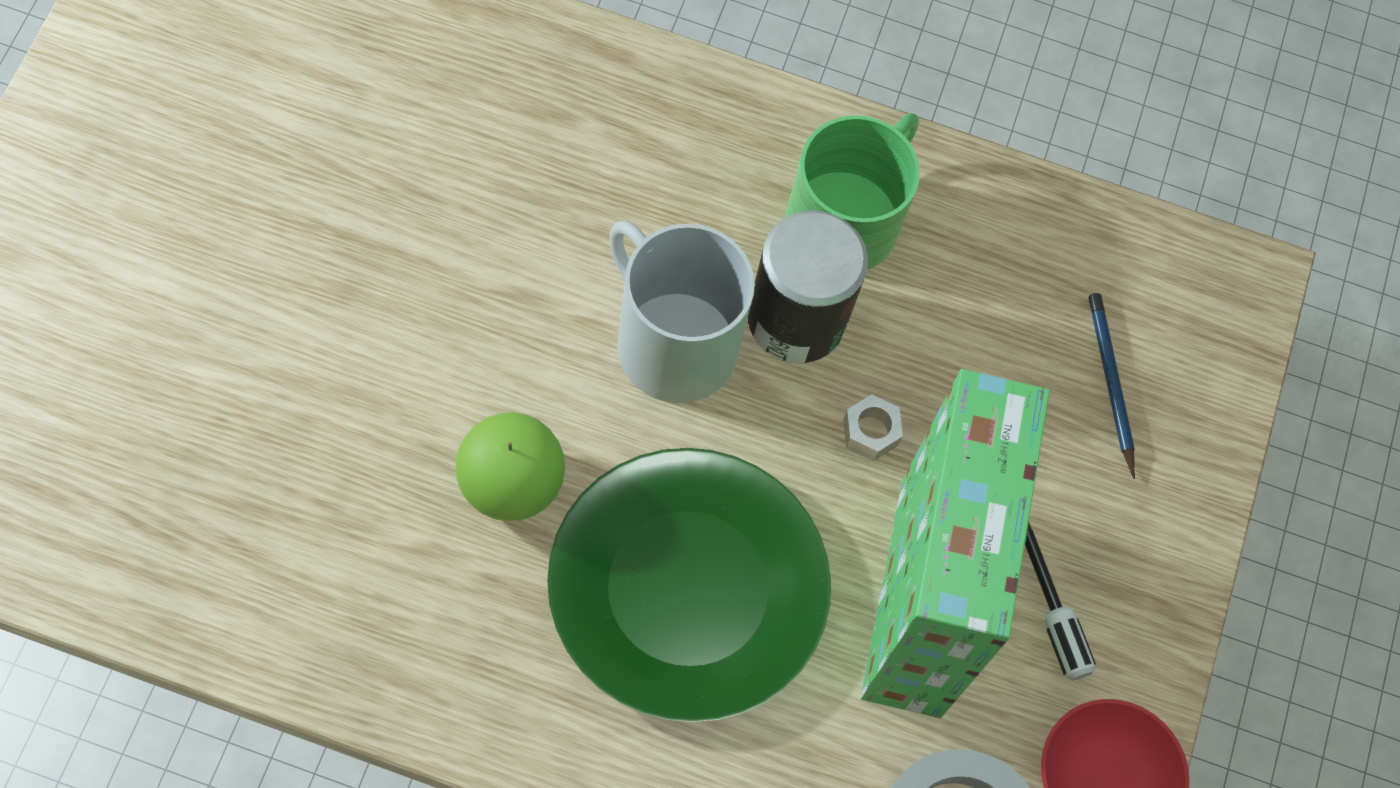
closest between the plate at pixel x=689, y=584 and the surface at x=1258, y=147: The plate at pixel x=689, y=584
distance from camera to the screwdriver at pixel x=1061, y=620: 1.4 m
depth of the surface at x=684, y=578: 1.4 m
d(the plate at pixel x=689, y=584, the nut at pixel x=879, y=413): 0.2 m
